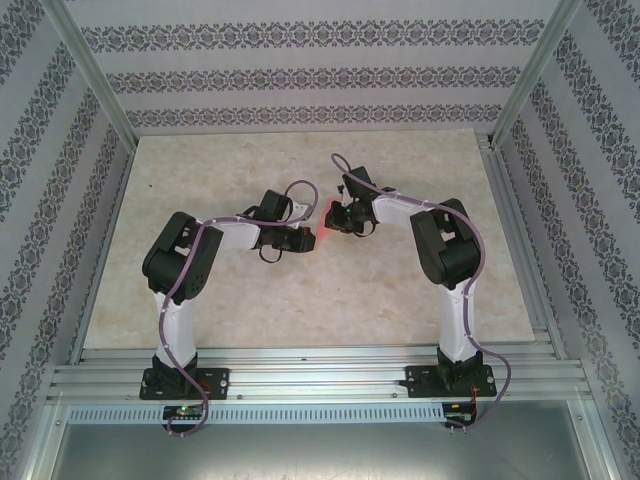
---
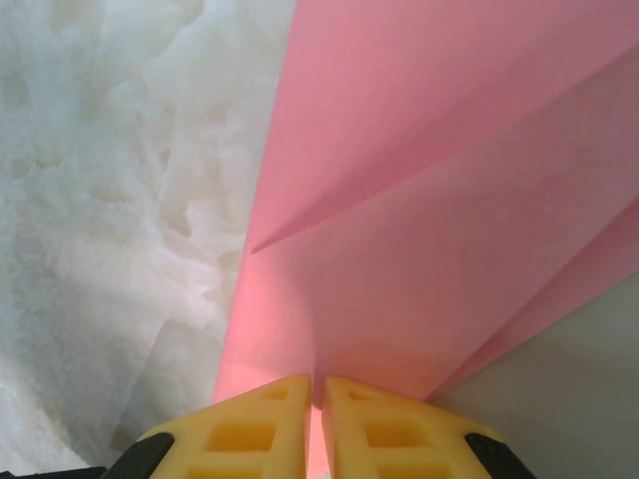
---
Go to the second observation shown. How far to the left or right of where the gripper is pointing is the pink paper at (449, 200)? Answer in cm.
right: 2.3
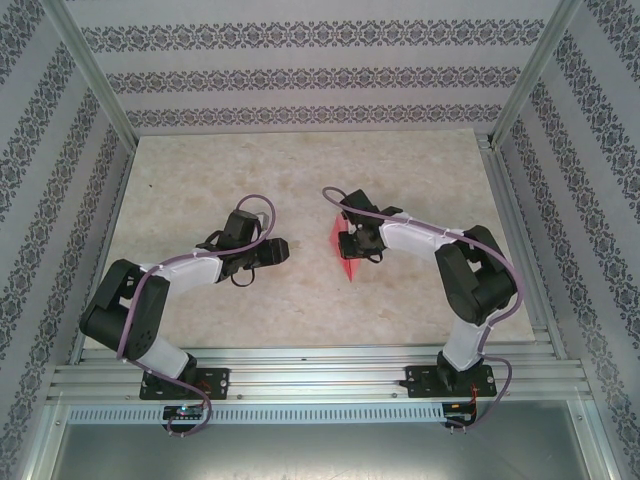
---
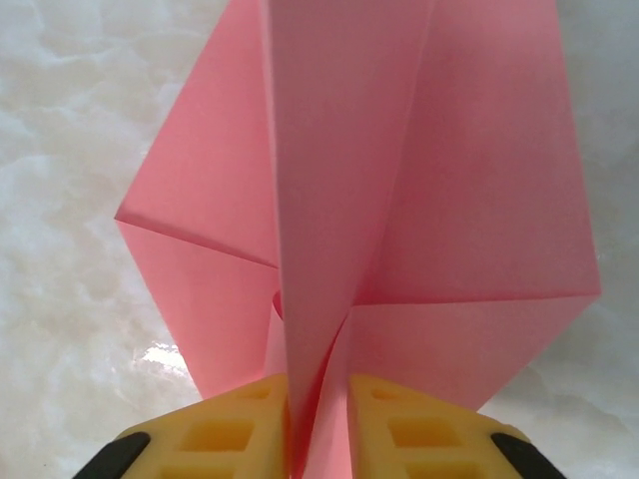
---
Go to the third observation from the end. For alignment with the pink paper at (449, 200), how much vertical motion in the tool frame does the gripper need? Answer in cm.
up: 4.9
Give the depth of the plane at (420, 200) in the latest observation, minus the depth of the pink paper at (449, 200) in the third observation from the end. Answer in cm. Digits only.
2.5
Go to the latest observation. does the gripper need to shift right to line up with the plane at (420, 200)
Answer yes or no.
Yes
